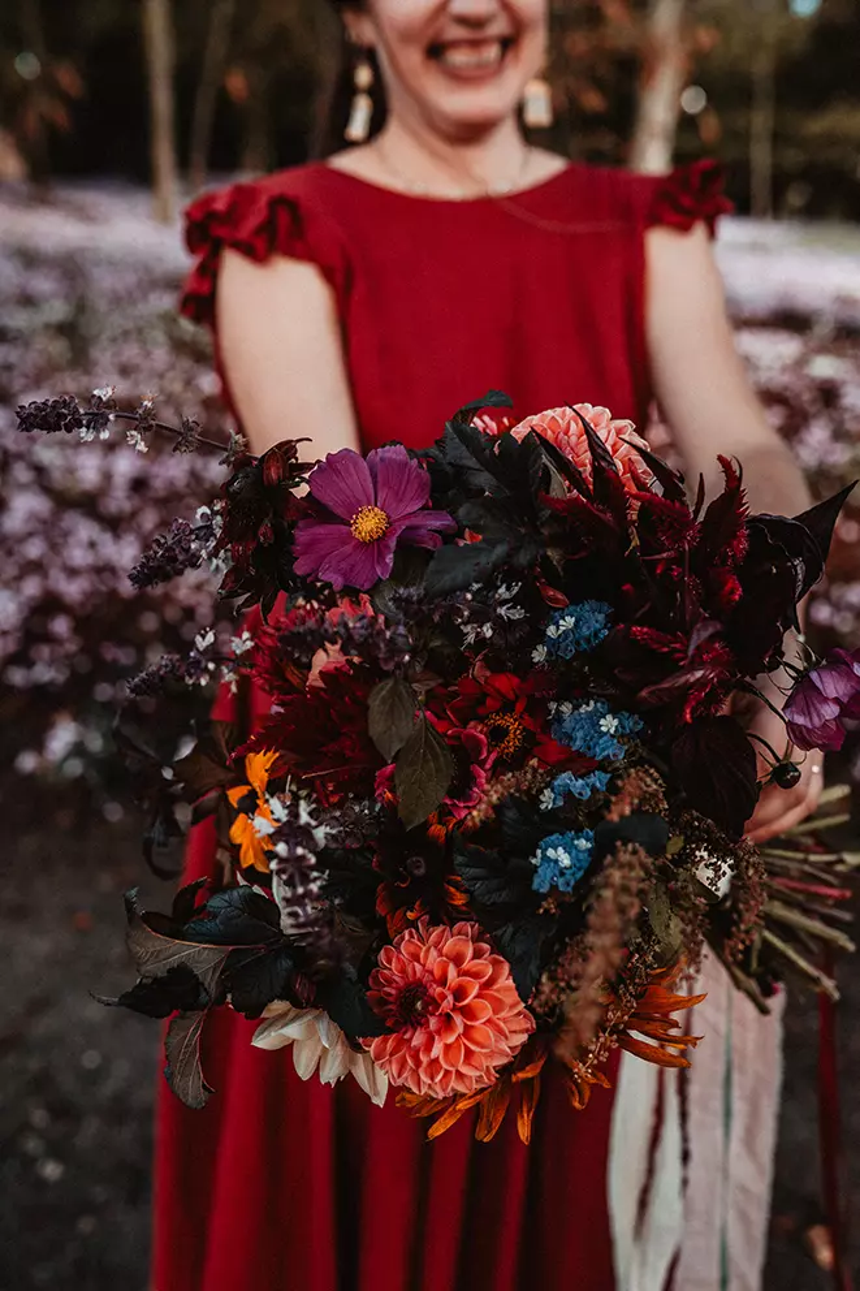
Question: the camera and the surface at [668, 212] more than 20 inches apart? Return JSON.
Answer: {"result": true}

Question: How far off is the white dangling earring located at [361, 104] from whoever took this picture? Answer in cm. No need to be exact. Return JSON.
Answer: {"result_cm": 116}

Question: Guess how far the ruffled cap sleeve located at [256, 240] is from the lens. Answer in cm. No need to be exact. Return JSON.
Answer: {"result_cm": 97}

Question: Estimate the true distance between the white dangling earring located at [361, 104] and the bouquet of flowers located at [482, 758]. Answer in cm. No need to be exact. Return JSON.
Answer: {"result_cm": 69}

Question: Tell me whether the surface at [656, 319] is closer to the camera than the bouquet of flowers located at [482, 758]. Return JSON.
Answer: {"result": false}

